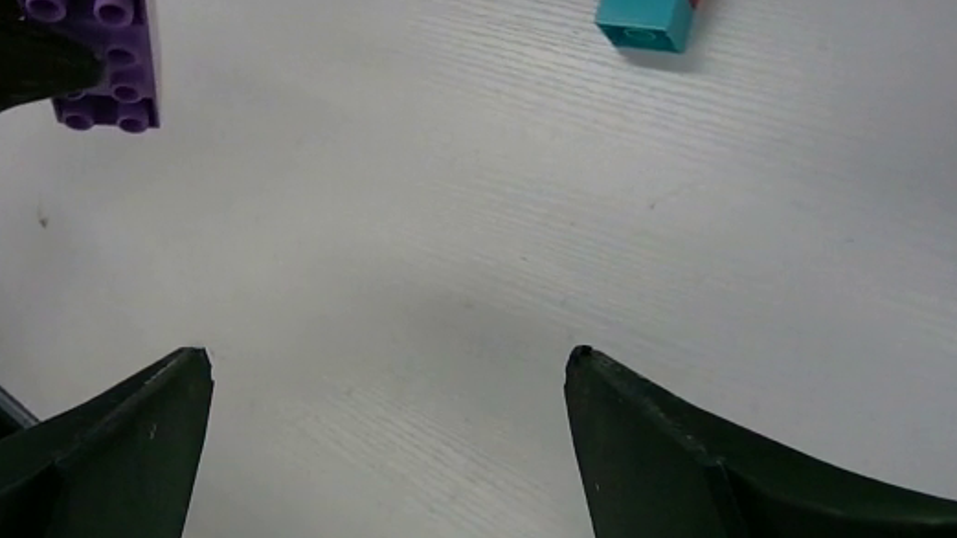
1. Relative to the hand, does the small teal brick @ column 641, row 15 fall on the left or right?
Right
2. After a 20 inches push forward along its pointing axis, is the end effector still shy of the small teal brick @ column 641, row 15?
No
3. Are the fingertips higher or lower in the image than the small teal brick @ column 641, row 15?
Lower
